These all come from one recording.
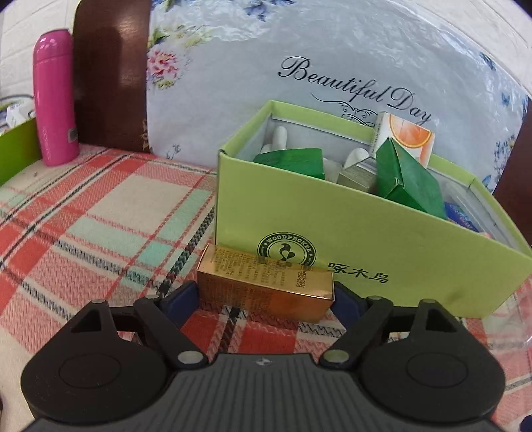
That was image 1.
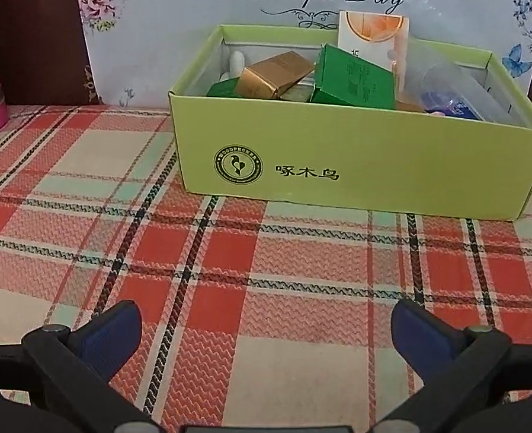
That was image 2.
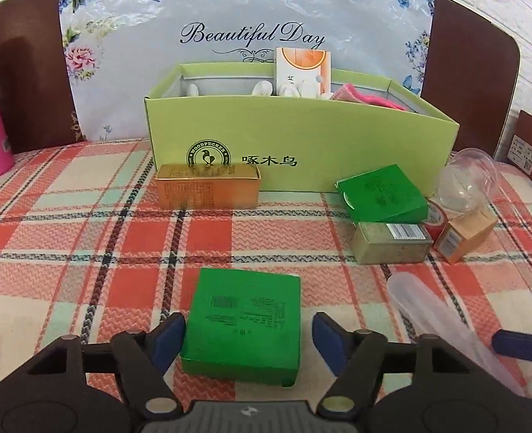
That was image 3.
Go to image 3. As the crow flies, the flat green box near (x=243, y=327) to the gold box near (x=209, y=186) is 5.0 inches.
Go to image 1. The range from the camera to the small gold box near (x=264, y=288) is 5.4 inches.
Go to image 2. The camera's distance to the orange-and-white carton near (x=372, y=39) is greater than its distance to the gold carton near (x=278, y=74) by 2.1 inches.
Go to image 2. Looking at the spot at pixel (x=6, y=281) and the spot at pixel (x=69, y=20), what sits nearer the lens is the spot at pixel (x=6, y=281).
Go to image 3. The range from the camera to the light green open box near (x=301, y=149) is 9.5 inches.
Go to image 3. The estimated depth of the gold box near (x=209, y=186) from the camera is 9.0 inches.
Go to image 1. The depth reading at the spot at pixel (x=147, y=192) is 8.9 inches.
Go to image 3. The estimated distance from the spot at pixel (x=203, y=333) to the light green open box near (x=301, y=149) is 6.6 inches.
